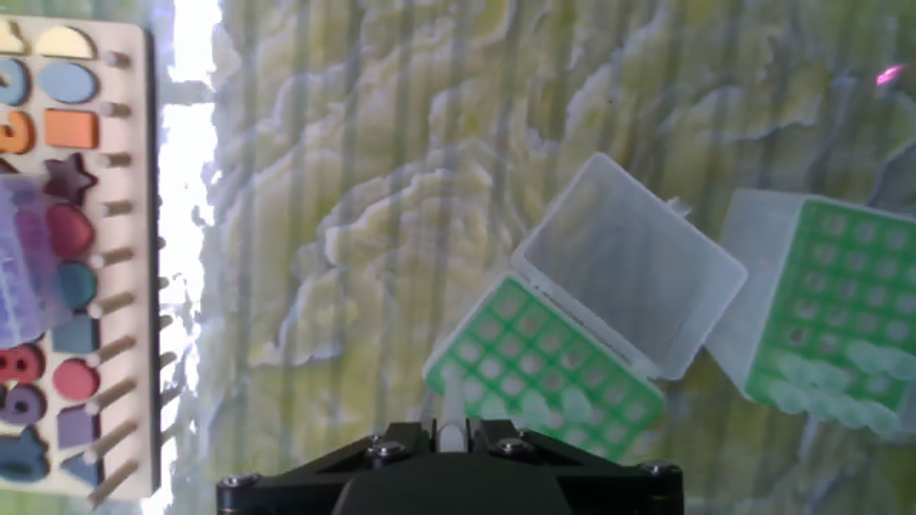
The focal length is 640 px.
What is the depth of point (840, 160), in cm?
48.0
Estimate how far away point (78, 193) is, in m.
0.505
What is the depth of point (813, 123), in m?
0.476
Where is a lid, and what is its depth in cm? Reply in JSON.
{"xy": [631, 271], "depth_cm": 50.1}
